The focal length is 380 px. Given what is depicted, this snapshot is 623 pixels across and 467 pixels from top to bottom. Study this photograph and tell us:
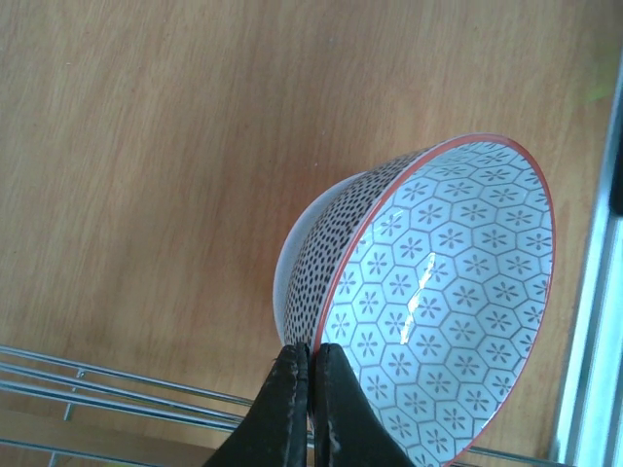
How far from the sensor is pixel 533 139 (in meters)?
0.255

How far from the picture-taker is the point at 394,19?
0.239m

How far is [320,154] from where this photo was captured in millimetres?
230

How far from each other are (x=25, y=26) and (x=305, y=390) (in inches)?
9.59

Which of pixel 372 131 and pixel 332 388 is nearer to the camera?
pixel 332 388

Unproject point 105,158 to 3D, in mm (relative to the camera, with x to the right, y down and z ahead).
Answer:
(-112, -40, 209)

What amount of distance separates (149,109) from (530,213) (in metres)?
0.197

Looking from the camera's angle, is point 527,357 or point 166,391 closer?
point 527,357

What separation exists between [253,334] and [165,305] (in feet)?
0.170

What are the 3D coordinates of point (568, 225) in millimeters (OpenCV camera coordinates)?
(178, -4, 259)

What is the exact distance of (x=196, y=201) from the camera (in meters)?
0.217

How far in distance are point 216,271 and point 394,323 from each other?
107mm

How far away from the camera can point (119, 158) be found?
210 mm

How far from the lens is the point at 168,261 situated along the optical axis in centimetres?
21.4

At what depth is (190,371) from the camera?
0.215 m

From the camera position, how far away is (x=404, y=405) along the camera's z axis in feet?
0.493

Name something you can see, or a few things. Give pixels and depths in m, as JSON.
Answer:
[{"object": "tabletop", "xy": [146, 146], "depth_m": 0.213}, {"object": "grey dotted round bowl", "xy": [438, 282], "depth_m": 0.163}]

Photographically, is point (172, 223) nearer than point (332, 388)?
No
